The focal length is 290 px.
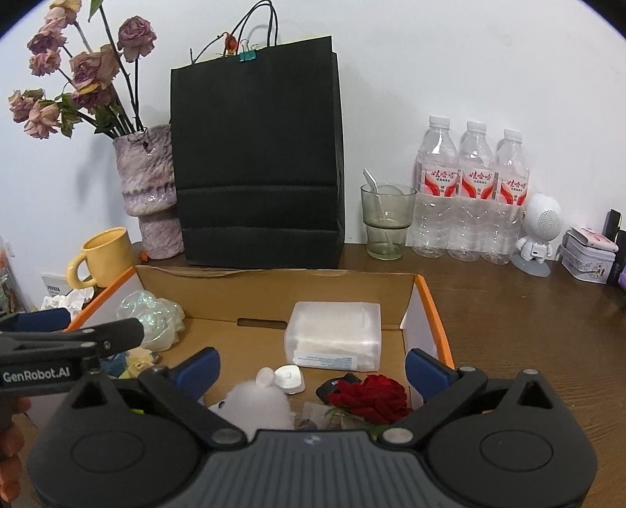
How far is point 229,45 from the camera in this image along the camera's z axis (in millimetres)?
309

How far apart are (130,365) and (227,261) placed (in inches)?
9.51

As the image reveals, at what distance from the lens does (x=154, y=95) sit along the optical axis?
0.424 metres

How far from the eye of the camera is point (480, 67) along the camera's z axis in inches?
12.14

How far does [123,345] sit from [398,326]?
25.6cm

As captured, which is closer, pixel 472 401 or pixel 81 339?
pixel 472 401

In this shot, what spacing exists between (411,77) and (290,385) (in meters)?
0.453

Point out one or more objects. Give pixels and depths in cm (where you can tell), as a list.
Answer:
- red rose (371, 395): 18.0 cm
- white plush (259, 402): 17.6 cm
- glass (387, 222)
- white figurine (541, 234): 36.6 cm

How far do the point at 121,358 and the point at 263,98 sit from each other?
34.8cm

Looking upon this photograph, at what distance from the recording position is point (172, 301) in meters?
0.292

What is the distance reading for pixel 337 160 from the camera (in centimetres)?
34.8

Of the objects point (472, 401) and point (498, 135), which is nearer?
point (472, 401)

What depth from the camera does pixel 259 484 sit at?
42 millimetres

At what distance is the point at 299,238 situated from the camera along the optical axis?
0.403 metres

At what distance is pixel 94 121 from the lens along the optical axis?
1.101ft

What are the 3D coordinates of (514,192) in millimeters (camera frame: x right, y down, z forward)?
(308, -139, 356)

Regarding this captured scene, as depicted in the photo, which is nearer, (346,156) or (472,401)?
(472,401)

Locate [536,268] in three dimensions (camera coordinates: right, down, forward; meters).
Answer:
(0.385, -0.024, 0.396)
